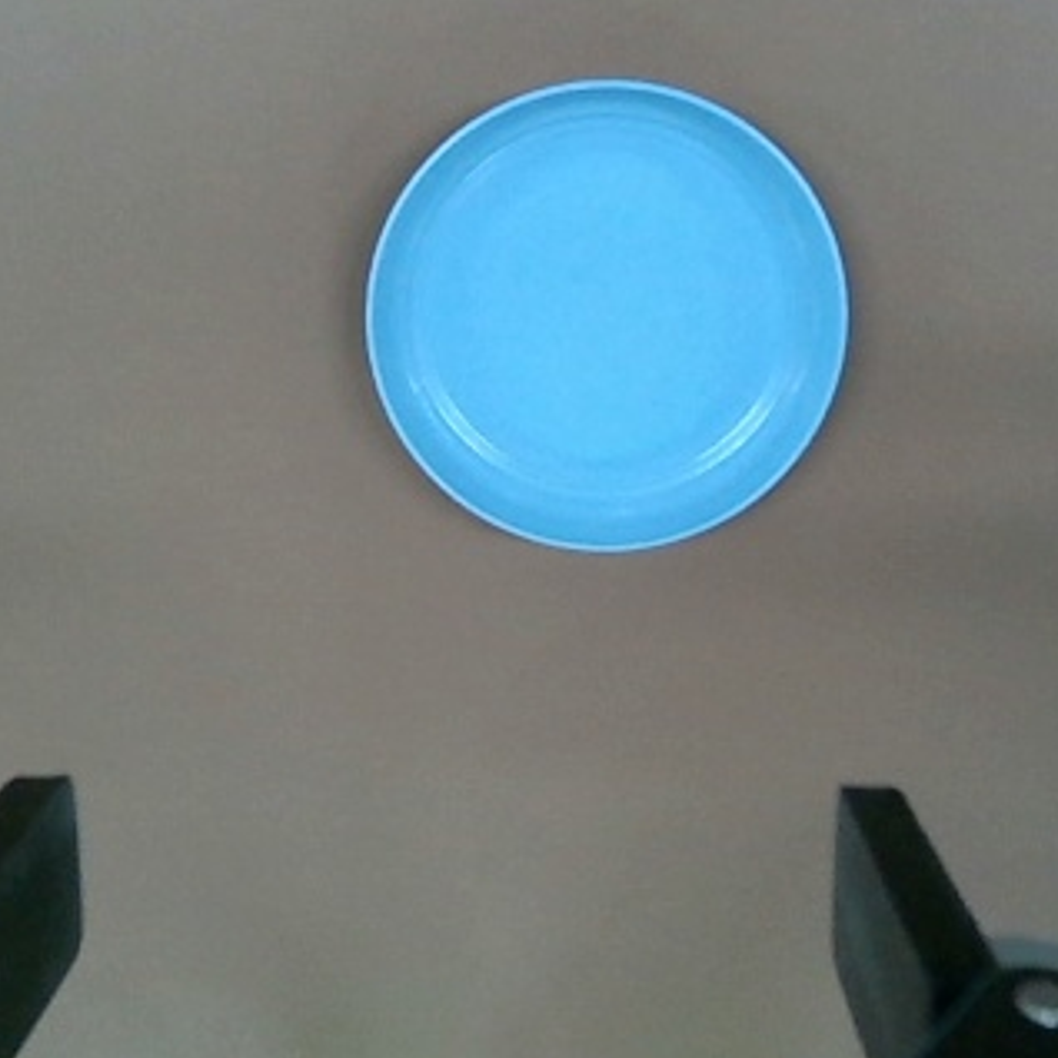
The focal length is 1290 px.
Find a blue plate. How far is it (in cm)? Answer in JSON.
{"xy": [603, 321], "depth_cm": 54.9}
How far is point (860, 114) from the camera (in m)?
0.54
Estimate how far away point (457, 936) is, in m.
0.62
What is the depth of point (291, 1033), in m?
0.63
